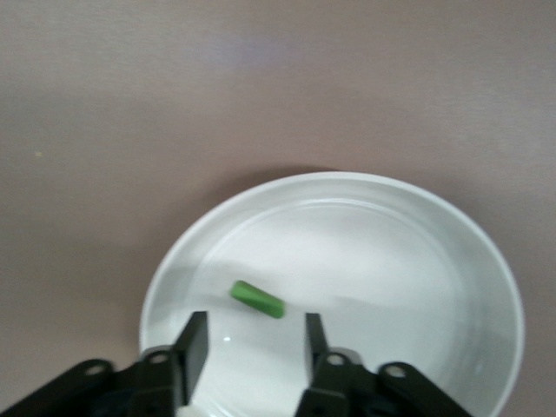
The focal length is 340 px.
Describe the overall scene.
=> A white plate rests on a plain brownish-grey surface, with a small green piece lying on it. The black fingers of a gripper reach in from the bottom of the view, spread open. The image is slightly blurry.
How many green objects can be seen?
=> Just one.
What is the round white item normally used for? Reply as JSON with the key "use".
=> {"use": "holding or serving food"}
Under 9cm from the camera, the beige plate @ (391, 252)? True or false?
=> false
